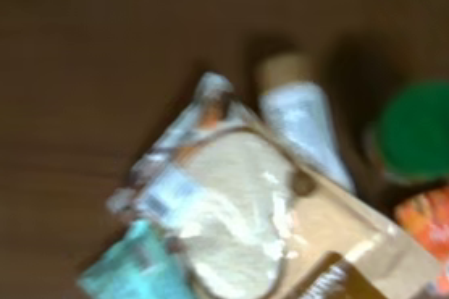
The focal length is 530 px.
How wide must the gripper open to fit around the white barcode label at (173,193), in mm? approx. 40 millimeters
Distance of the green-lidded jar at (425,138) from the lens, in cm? approx. 36.4 centimeters
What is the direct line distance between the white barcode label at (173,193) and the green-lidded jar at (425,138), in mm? approx. 198 millimeters
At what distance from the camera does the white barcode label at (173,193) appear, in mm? approx. 451 millimeters
